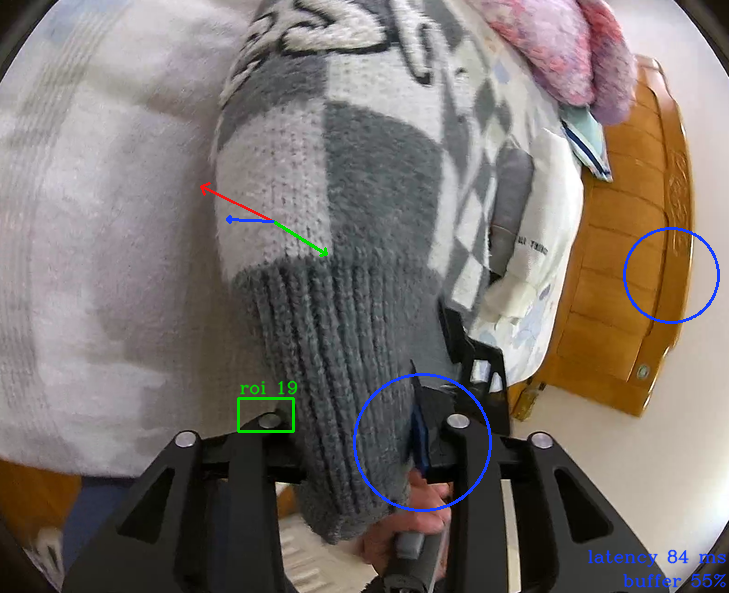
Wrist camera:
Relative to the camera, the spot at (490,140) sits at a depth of 36 cm.
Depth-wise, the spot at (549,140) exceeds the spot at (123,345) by 16 cm.
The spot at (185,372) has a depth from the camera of 19 cm.
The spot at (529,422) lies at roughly 106 cm from the camera.
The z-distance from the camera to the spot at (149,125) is 13 cm.
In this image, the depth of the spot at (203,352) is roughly 20 cm.
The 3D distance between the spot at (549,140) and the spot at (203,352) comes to 52 cm.
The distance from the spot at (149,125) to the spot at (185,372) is 19 cm.
